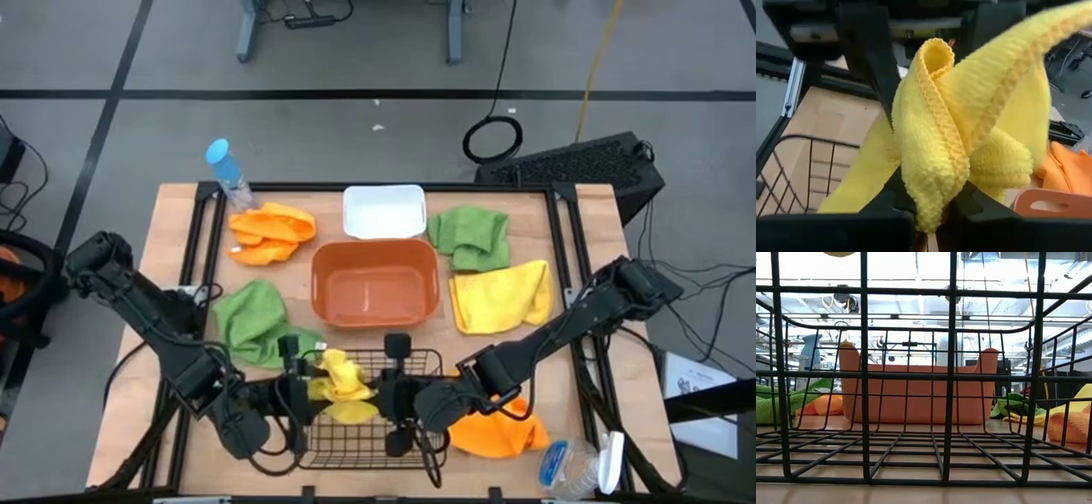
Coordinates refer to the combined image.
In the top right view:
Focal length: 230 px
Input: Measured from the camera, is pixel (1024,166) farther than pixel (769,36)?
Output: No
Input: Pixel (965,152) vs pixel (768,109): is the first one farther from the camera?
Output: No
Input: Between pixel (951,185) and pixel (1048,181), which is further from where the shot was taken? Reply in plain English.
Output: Pixel (1048,181) is the more distant one.
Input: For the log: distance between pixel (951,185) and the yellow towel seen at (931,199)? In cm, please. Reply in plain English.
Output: approx 0.8 cm
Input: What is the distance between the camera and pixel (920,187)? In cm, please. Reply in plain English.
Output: The depth is 7.0 cm.
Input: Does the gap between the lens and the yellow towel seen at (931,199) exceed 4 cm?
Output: Yes
